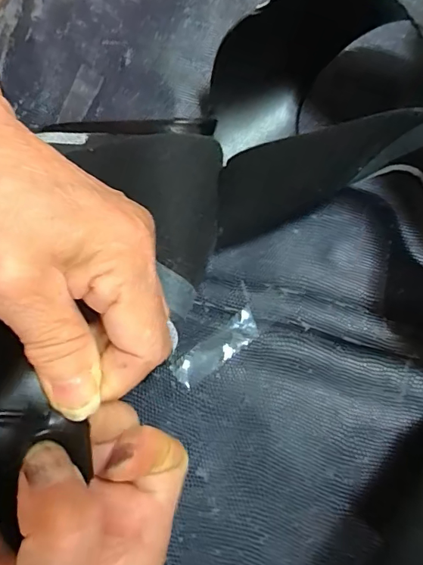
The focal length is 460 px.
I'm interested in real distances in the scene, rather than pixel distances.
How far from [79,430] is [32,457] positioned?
17mm

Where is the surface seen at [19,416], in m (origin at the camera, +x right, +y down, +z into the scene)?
(-0.065, 0.045, 0.155)

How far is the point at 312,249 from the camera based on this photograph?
0.823ft

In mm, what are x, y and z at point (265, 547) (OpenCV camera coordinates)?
(24, 120, 213)

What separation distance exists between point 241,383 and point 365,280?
0.282 feet

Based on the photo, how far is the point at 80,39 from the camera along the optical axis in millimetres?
268

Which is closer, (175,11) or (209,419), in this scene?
(209,419)

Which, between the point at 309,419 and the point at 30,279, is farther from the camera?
the point at 309,419

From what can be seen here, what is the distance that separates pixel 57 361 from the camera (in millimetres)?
147

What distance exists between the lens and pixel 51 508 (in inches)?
5.28

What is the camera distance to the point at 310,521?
0.704 feet

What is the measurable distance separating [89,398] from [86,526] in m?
0.037

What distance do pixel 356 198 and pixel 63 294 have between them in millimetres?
178

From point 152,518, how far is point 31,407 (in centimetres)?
5.9

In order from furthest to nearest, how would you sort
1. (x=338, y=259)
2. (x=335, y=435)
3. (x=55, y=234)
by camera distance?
(x=338, y=259) > (x=335, y=435) > (x=55, y=234)

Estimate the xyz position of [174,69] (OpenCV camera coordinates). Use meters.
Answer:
(-0.022, -0.126, 0.265)

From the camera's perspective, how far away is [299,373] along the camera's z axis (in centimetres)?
23.1

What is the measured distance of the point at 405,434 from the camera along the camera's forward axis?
223 mm

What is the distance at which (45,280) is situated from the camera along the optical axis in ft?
0.442

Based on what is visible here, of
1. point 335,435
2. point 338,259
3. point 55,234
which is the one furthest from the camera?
point 338,259

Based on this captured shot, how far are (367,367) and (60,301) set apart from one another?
157mm

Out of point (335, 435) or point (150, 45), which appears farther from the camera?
point (150, 45)

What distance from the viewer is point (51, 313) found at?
0.140 m
